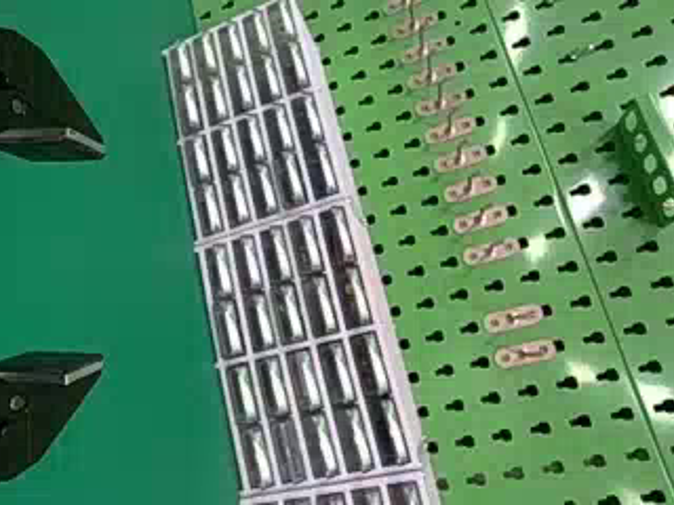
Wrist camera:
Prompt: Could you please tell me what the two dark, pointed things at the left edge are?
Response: They appear to be the fingers of the gripper.

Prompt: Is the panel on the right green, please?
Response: Yes, the panel on the right is green.

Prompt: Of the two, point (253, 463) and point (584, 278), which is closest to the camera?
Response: Point (253, 463).

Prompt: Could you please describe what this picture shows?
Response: Two black gripper fingers reach in from the left over a green surface, beside a pale rack divided into many shiny compartments and a green panel full of keyhole-shaped slots, with a line of small copper-coloured pieces and a green block on it.

